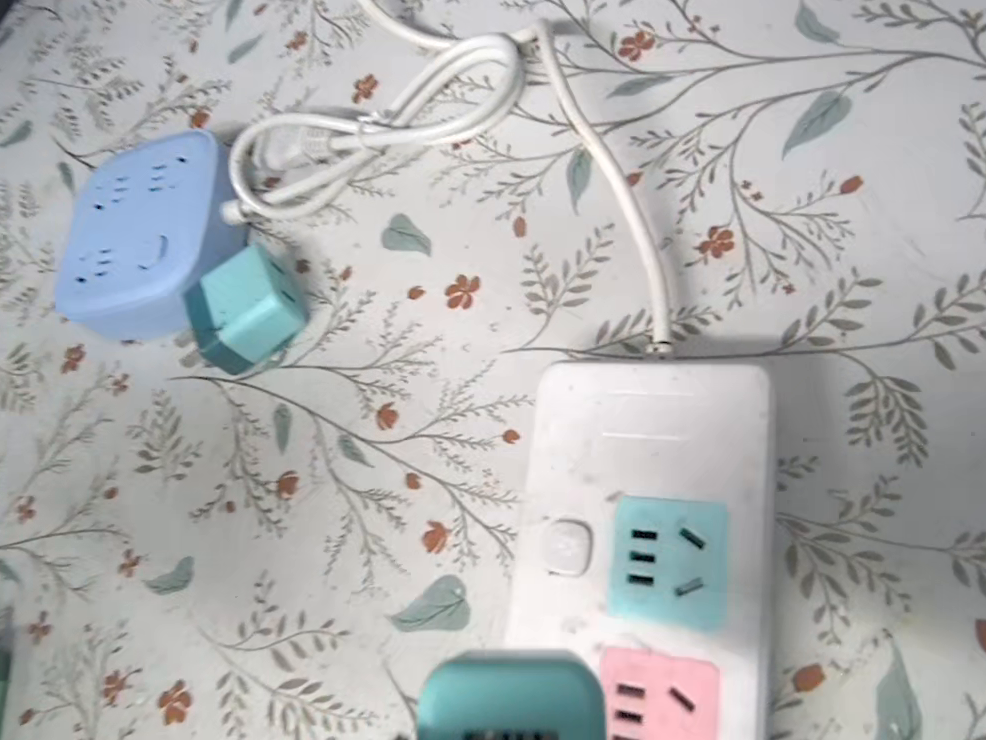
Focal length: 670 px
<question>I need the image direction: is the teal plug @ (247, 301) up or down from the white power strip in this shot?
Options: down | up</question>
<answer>up</answer>
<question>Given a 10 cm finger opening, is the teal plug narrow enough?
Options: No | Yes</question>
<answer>Yes</answer>
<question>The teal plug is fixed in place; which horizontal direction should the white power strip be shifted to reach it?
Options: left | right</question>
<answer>left</answer>
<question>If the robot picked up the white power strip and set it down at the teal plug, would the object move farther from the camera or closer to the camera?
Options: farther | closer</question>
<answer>farther</answer>
